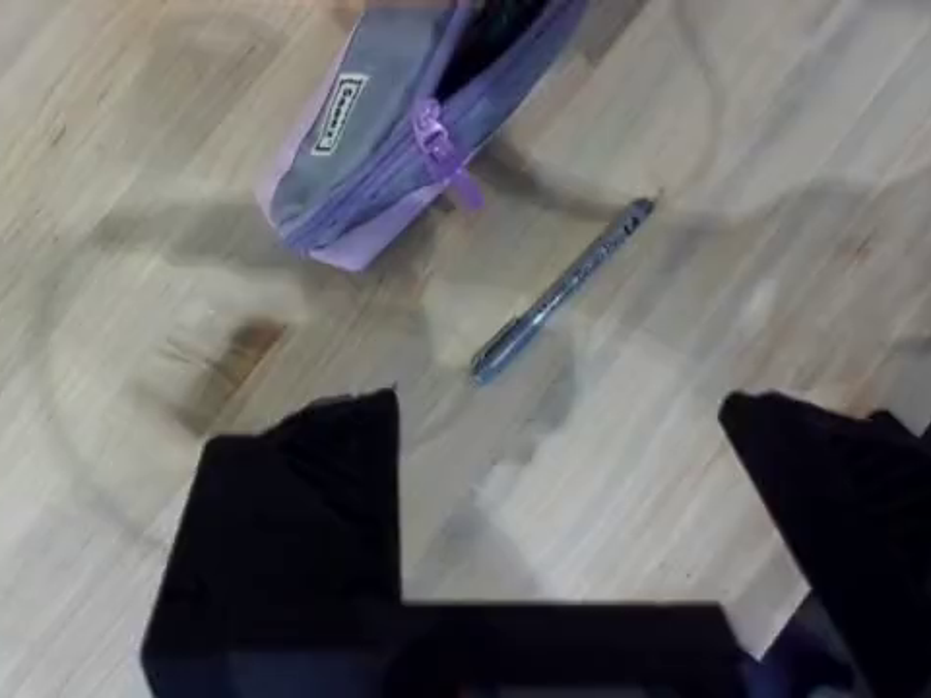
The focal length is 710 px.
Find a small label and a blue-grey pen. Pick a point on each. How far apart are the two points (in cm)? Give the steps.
Small label: at (350, 86), depth ≈ 31.8 cm
Blue-grey pen: at (516, 332), depth ≈ 39.2 cm
Gap across the image ≈ 13.9 cm
Depth gap = 39.2 - 31.8 = 7.4 cm
Straight-line distance = √(gap across the image² + depth gap²) = √(13.9² + 7.4²) = 15.7 cm
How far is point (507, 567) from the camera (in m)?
0.41
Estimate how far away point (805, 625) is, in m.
0.45
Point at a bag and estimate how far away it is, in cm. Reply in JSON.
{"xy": [443, 61], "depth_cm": 28.3}
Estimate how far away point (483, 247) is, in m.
0.39
